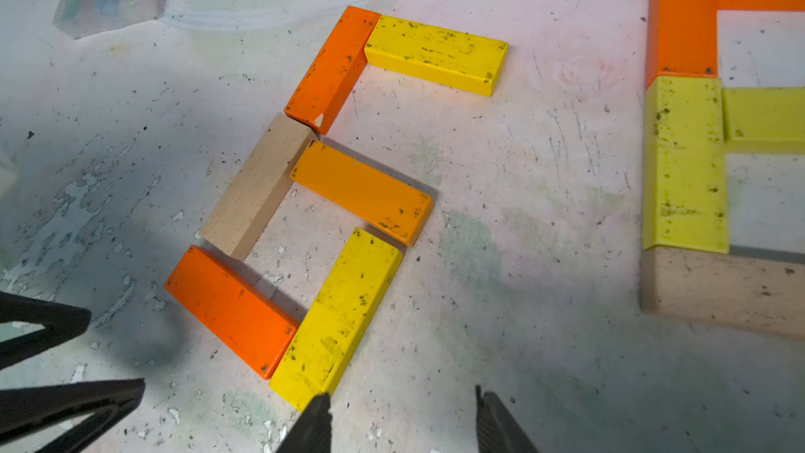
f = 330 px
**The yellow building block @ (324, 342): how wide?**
1.2 in

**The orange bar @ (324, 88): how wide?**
1.3 in

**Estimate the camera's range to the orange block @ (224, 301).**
7.5 in

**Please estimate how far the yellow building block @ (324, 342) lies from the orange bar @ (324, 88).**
5.9 in

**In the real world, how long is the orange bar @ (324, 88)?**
3.5 in

